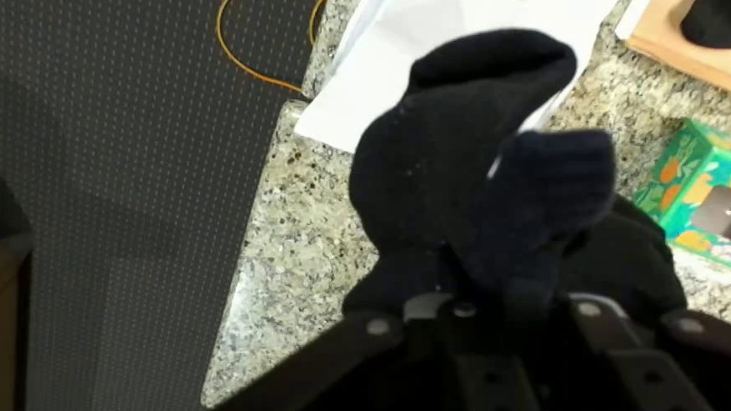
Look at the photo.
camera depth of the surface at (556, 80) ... 14.5 centimetres
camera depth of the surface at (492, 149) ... 13.2 centimetres
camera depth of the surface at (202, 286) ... 199.0 centimetres
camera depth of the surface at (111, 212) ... 188.7 centimetres
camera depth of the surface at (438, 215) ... 14.0 centimetres
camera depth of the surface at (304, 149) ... 65.8 centimetres
